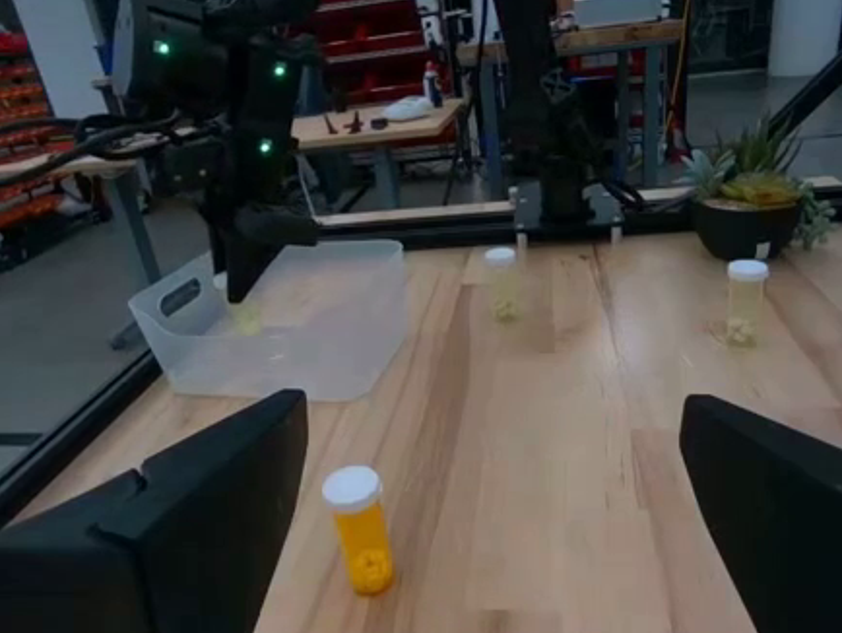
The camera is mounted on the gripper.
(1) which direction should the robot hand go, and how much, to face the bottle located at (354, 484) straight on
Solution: 55 millimetres to the left and 114 millimetres down
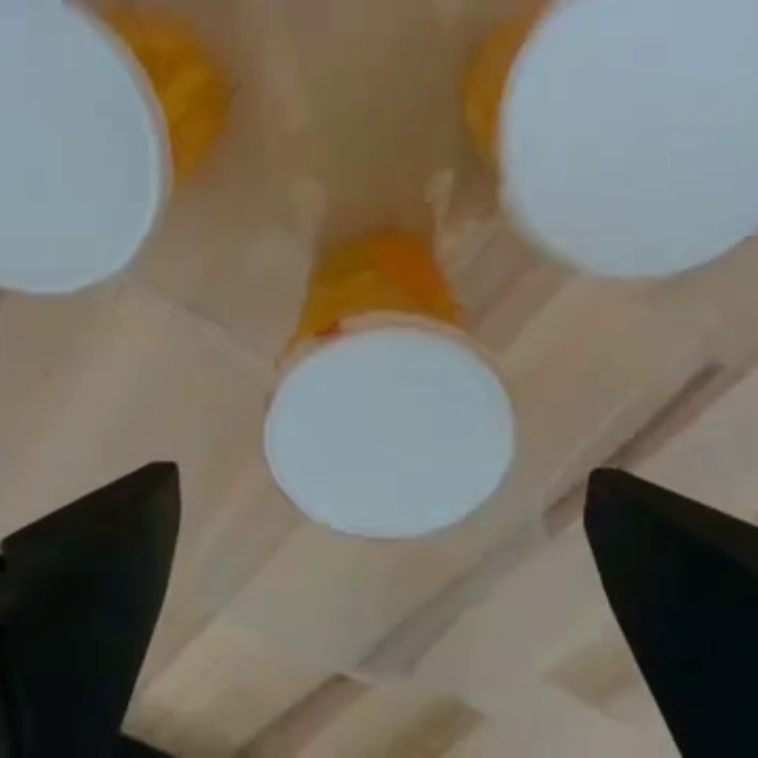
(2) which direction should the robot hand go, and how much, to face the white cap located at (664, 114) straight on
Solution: 26 millimetres to the right and 58 millimetres up
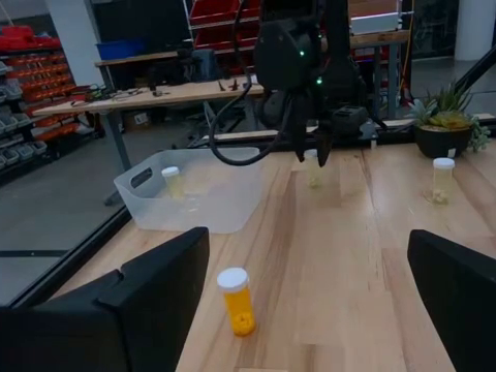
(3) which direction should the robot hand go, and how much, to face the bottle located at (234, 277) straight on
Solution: 55 millimetres to the left and 113 millimetres down
